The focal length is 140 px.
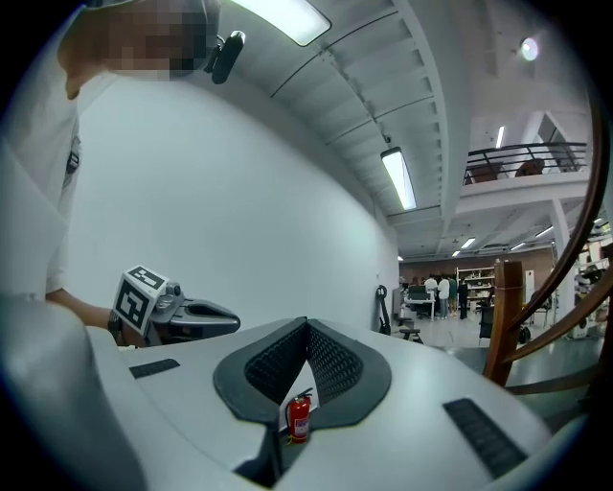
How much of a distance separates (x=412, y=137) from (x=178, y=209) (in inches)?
78.16

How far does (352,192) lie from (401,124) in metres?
0.916

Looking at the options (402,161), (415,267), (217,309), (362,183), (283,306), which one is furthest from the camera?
(415,267)

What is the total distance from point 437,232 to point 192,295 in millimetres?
5064

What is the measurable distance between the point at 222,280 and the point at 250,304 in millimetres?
180

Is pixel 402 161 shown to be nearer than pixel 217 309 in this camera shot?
No

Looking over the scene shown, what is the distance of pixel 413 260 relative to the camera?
5.000 metres

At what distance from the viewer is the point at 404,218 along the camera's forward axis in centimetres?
273.3

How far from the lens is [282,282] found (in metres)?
0.801

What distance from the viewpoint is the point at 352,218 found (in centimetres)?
157.3

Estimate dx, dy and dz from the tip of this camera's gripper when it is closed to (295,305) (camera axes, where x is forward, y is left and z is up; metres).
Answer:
(0.746, 0.071, -0.307)

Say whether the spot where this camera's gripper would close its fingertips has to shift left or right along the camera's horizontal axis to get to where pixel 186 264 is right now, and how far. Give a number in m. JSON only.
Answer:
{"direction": "left", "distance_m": 0.472}

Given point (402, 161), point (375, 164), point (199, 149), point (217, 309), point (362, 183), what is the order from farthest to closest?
point (362, 183)
point (375, 164)
point (402, 161)
point (199, 149)
point (217, 309)

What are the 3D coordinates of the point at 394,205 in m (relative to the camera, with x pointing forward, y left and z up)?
(2.515, -1.671, 0.801)

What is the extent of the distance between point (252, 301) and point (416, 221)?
3.262 m

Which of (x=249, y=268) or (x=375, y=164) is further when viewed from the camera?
(x=375, y=164)

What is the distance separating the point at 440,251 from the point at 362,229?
474.1 centimetres

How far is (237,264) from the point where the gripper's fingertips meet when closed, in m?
0.611

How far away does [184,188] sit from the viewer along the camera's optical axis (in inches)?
18.69

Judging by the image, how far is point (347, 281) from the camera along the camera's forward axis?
1335 millimetres

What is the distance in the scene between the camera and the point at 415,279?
481.7 cm

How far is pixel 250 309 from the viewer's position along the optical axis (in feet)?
2.113

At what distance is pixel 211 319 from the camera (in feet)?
0.613

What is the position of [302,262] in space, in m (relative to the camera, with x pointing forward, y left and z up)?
(0.934, 0.038, -0.100)

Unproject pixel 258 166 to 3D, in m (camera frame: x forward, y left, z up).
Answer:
(0.751, 0.290, 0.467)

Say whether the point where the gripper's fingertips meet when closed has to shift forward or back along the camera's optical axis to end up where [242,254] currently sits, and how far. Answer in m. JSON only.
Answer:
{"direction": "forward", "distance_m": 0.546}

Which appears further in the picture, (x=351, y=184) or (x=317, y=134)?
(x=351, y=184)
